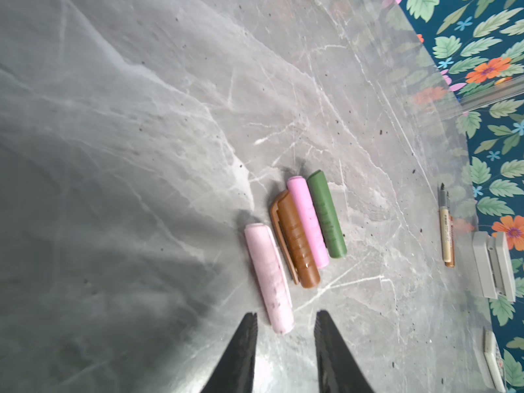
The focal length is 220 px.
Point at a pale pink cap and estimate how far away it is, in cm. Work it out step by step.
Location: (268, 275)
Opposite edges: (255, 223), (288, 332)
Apparent span = √((288 - 255)² + (332 - 223)²) = 114 px
Actual span ≈ 5.9 cm
Depth = focal length · actual span / apparent span = 220 · 5.9 / 114 = 11.4 cm
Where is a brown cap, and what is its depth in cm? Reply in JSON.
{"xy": [298, 241], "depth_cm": 13.4}
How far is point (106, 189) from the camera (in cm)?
8.5
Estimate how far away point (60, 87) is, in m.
0.080
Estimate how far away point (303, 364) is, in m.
0.139
